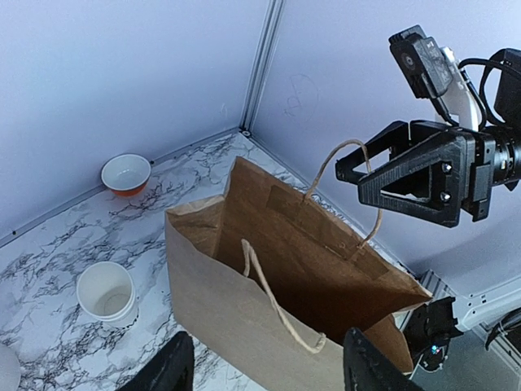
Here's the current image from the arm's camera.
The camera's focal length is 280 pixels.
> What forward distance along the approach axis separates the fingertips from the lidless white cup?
22.2 cm
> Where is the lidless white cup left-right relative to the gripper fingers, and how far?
left by 26.1 cm
